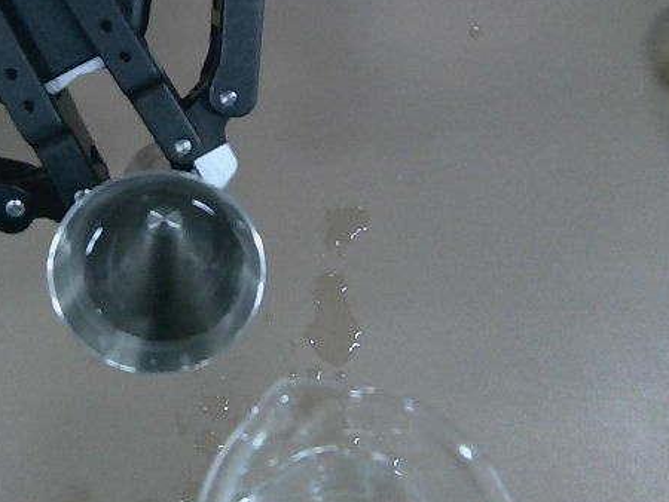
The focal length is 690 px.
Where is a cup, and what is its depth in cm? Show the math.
Position in the image: (330, 461)
Edges: (216, 459), (485, 459)
Span in pixels = 485 - 216 = 269 px
Physical span ~ 14.0 cm
Distance = focal length * physical span / span in pixels = 690 * 14.0 / 269 = 35.9 cm
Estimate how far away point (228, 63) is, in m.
0.191
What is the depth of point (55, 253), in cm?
15.1
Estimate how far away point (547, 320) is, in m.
0.369
